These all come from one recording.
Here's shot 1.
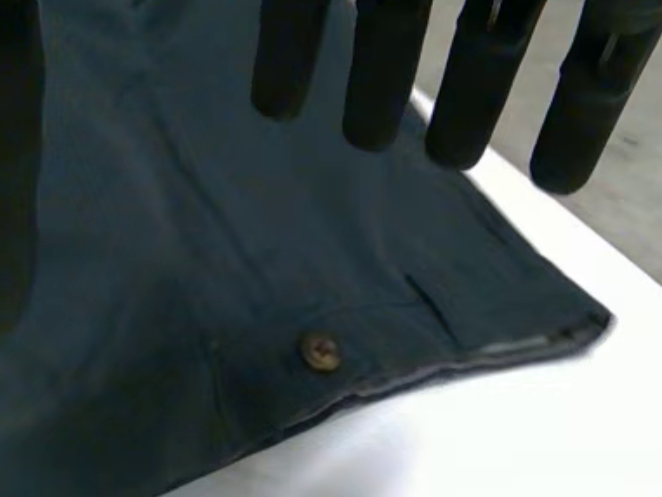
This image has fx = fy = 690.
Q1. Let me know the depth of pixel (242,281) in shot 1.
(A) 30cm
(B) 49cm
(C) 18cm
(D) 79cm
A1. A

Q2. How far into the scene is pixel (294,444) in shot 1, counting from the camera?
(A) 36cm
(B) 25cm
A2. B

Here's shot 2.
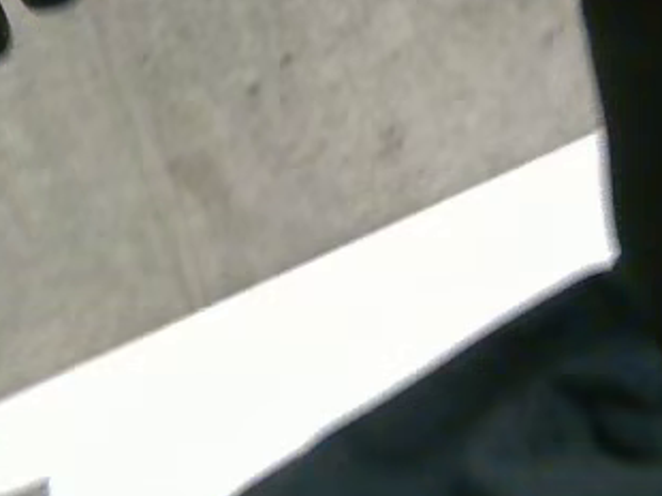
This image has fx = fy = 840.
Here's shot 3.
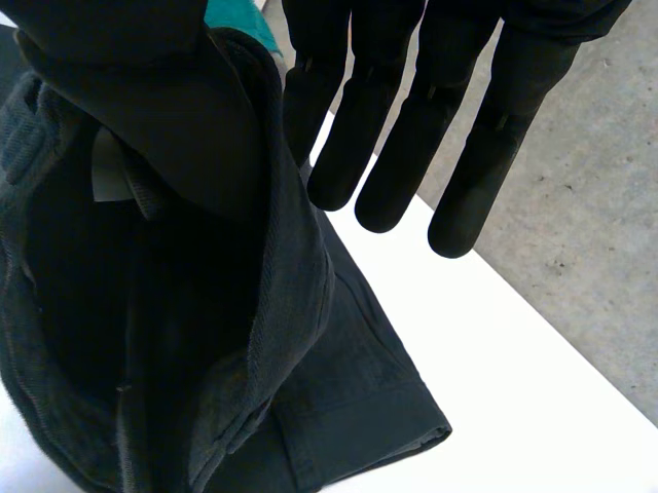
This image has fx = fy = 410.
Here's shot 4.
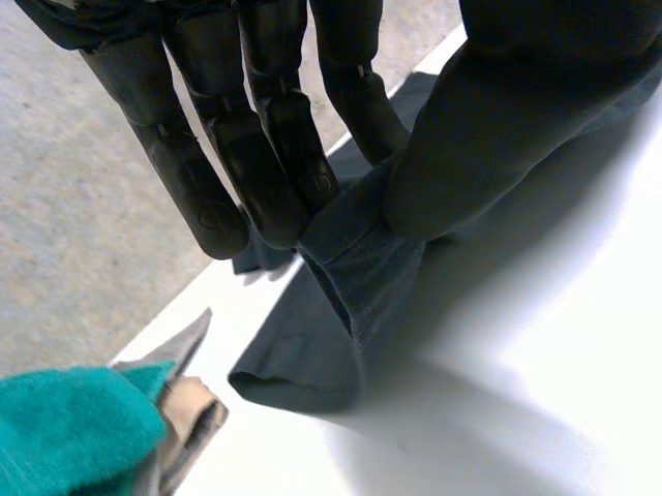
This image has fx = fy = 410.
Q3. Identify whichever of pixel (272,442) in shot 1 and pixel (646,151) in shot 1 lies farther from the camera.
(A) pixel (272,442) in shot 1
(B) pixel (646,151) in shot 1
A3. B

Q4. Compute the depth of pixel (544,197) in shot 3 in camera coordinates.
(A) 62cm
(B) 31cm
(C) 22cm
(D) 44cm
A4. A

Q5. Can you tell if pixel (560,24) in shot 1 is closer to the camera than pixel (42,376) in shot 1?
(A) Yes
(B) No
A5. B

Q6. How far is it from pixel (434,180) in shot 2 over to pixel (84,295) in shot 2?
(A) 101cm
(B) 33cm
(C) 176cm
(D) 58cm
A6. B

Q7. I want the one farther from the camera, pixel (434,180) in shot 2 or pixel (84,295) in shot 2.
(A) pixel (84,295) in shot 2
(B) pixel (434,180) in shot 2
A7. B

